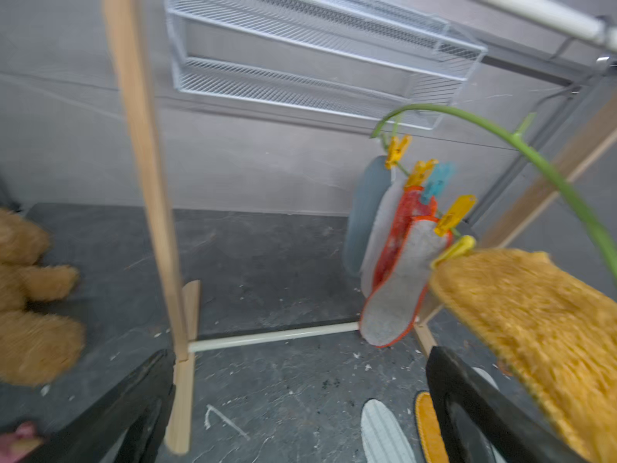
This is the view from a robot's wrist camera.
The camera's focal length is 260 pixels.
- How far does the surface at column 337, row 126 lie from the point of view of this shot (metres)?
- 0.562 m
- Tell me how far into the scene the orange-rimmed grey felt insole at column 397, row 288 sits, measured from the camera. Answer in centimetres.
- 38.9 cm
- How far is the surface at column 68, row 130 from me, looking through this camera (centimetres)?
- 44.7 cm
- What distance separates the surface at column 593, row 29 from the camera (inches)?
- 7.4 in
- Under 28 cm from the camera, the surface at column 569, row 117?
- No
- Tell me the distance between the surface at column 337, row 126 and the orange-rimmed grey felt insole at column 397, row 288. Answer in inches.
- 13.7 in
